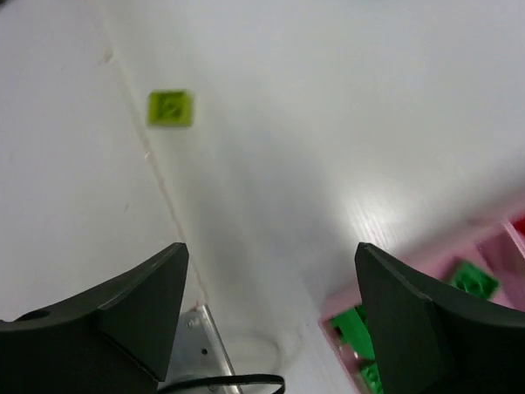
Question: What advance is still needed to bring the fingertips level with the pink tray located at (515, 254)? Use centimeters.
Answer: Approximately 4.7 cm.

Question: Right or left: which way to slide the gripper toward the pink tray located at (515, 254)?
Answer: Right.

